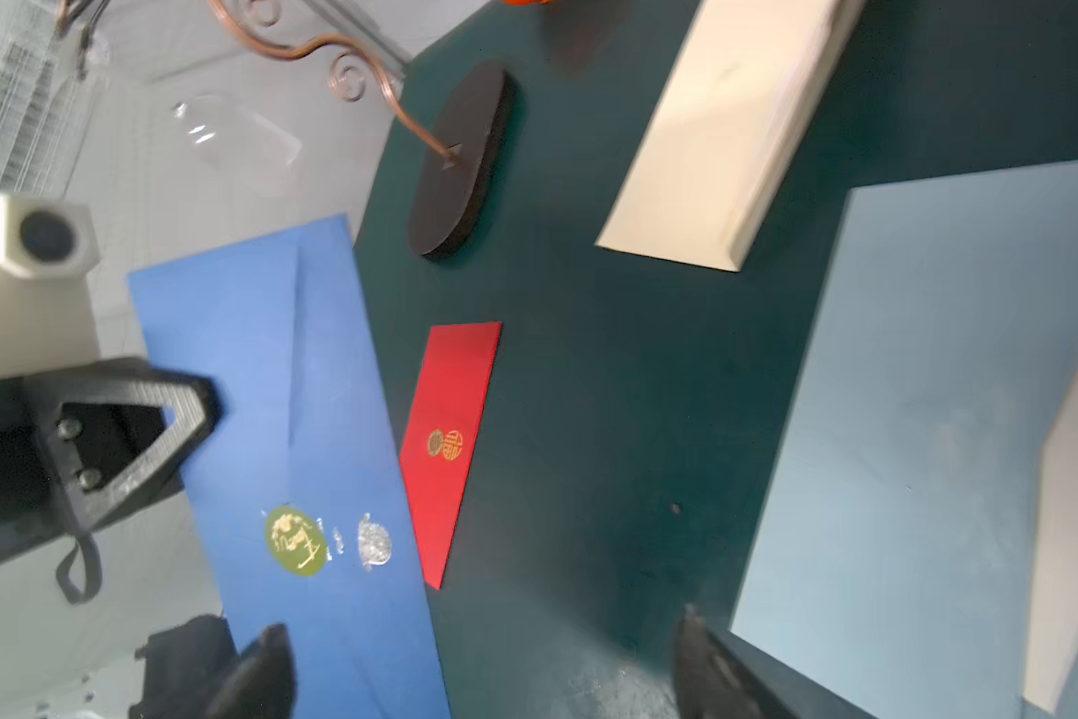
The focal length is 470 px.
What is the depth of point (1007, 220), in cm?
19.8
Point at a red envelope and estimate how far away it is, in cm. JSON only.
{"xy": [451, 386], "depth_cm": 46.1}
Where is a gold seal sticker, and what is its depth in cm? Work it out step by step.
Pixel: (293, 536)
Edge pixels: (269, 514), (322, 567)
Span in pixels = sqrt((322 - 269)**2 + (567 - 514)**2) = 75 px
Actual span ~ 3.1 cm
Distance from the camera = focal length * actual span / span in pixels = 470 * 3.1 / 75 = 19.4 cm
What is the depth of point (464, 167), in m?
0.526
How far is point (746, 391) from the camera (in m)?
0.257
